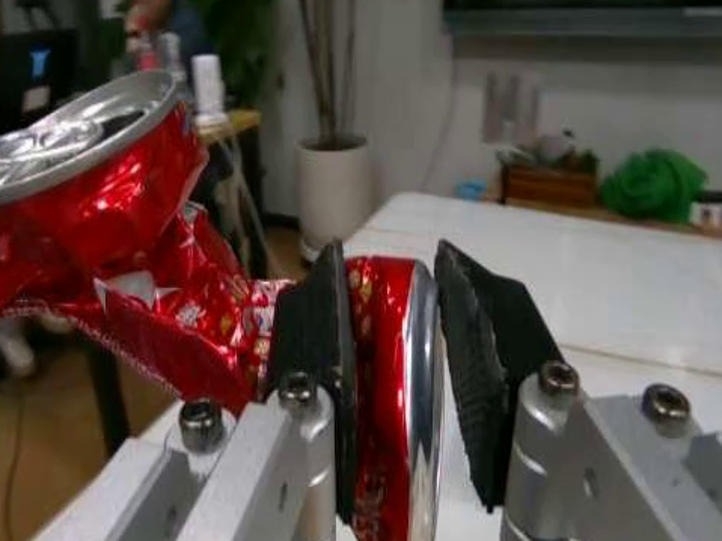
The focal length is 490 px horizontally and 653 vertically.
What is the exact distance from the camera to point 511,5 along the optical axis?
2.069 m

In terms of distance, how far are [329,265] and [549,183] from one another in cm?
203.8

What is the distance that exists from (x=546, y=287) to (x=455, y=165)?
6.261 feet

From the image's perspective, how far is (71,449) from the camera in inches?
60.95

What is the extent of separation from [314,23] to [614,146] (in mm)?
1403

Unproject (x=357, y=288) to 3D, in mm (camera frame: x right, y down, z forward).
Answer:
(-1, 4, 132)

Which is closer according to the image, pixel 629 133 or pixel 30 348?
pixel 30 348

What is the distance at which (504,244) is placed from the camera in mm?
713

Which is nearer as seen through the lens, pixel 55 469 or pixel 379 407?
pixel 379 407

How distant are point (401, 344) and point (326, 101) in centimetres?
236.2

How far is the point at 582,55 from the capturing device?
211.2cm

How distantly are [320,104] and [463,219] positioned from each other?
1.739 metres

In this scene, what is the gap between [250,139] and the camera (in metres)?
1.682

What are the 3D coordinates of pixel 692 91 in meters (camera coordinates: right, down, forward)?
(1.321, -0.537, 1.995)

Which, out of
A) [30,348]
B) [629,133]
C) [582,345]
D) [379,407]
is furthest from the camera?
[629,133]

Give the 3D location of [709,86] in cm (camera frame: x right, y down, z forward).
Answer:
(136.7, -54.2, 196.9)

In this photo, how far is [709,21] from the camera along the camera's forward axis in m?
1.825

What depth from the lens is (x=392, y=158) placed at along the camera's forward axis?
2587mm

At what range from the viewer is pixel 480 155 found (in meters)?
2.404

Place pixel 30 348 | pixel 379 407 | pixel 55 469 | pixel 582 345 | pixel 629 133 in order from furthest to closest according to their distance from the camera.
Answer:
pixel 629 133 → pixel 30 348 → pixel 55 469 → pixel 582 345 → pixel 379 407

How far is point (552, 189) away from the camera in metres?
1.999

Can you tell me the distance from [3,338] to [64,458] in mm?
497

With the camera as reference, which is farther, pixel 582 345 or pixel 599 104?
pixel 599 104
